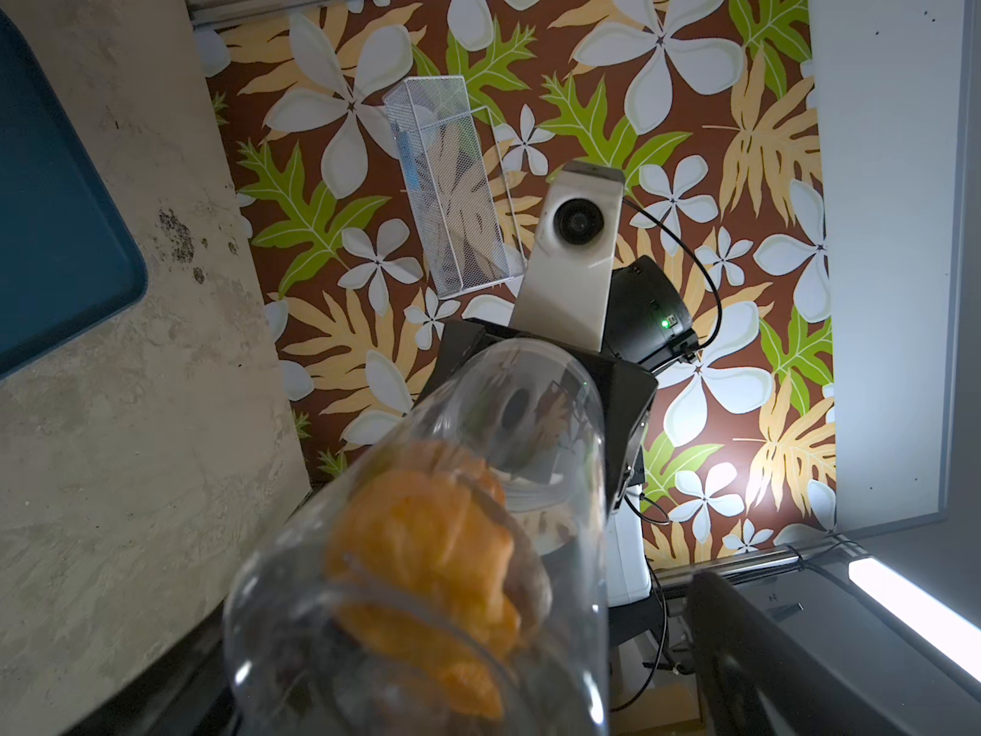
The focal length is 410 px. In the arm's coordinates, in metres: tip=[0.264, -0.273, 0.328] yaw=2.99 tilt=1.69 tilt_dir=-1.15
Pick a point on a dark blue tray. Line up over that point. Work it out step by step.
Dark blue tray: at (21, 259)
Spot straight below the gripper: left of the picture
Gap right in the picture ≈ -0.214 m (as if seen from straight overhead; perspective puts the point's pixel right of the landing spot)
Gap up in the picture ≈ 0.186 m
Picture right, in the arm's axes = (cos(yaw), sin(yaw)) = (cos(2.99), sin(2.99)) = (-0.989, 0.151)
Picture up, in the arm's axes = (-sin(yaw), cos(yaw)) = (-0.151, -0.989)
Move = gap right · picture right + gap up · picture up = -0.214 · (-0.989, 0.151) + 0.186 · (-0.151, -0.989) = (0.184, -0.216) m
New position = tip + move = (0.264, -0.273) + (0.184, -0.216) = (0.448, -0.489) m
Distance to move = √(0.184² + (-0.216)²) = 0.284 m
Lined up before moving (within 0.02 m)? 0.284 ≥ 0.02, so no
